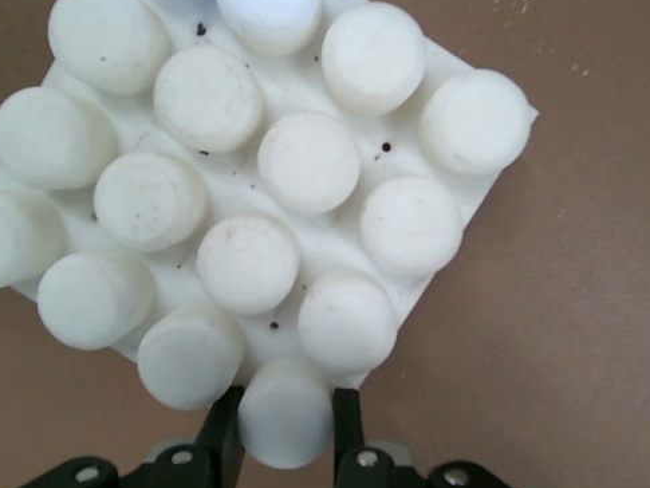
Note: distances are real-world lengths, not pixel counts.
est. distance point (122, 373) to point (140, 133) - 93 mm
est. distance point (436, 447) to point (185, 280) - 112 mm
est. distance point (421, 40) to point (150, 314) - 107 mm
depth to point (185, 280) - 151 mm
